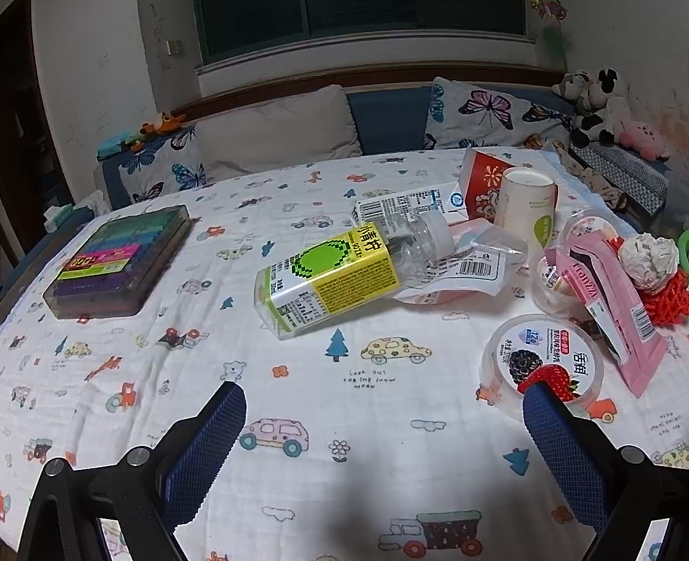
In this image, the depth of the cushioned bench near (388, 123) is roughly 122.2 cm.
The spot at (354, 426) appears at a camera distance of 20.8 cm.
The distance from the camera to the spot at (303, 414) is 22.1 cm.
The estimated depth of the spot at (473, 549) from the camera is 13.1 cm.
The spot at (474, 501) lies at roughly 15.3 cm from the camera.
From the camera's viewpoint, the closer of the spot at (415, 438) and the spot at (592, 436) is the spot at (592, 436).
The camera is separated from the spot at (217, 364) by 27.0 cm.
